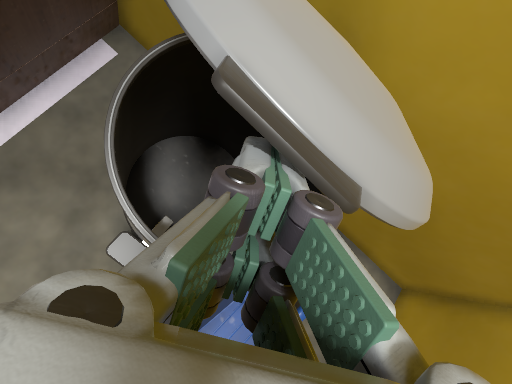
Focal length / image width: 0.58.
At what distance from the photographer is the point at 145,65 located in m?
0.27

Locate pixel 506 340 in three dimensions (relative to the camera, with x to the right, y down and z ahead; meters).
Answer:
(0.431, 0.255, 0.520)

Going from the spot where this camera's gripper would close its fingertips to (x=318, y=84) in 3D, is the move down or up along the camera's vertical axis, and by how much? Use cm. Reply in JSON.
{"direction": "up", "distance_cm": 5.0}

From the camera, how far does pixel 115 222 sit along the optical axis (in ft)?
1.83

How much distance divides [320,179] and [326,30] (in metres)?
0.10

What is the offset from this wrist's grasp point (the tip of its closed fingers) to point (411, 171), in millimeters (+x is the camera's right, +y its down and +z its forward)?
(78, -17, 22)

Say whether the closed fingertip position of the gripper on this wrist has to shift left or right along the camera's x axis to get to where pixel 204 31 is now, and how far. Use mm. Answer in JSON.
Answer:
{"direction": "left", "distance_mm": 19}

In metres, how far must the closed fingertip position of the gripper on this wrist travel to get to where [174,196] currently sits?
0.47

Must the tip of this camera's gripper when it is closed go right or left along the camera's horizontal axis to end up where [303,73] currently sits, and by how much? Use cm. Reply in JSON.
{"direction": "right", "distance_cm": 2.0}

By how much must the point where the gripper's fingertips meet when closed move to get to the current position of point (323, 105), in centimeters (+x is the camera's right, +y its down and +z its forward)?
(2.8, -4.1, -0.7)

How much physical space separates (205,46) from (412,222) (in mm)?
132

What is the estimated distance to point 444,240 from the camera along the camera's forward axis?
514mm

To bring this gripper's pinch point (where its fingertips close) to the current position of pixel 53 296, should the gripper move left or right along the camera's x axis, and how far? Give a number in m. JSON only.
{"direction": "left", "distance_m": 0.024}

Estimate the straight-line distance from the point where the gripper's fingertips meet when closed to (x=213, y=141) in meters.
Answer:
0.51

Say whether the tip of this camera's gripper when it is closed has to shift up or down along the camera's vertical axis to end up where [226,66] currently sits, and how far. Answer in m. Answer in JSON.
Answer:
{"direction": "up", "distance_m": 0.050}

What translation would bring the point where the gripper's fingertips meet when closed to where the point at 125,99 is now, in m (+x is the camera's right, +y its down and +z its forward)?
(-0.119, -0.091, 0.149)

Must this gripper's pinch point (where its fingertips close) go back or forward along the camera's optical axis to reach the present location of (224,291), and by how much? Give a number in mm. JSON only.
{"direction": "back", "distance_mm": 19}

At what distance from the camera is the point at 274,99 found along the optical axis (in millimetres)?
115

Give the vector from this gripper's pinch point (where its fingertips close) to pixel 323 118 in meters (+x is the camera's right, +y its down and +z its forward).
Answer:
(0.028, -0.036, -0.008)

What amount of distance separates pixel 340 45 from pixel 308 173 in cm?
9.4
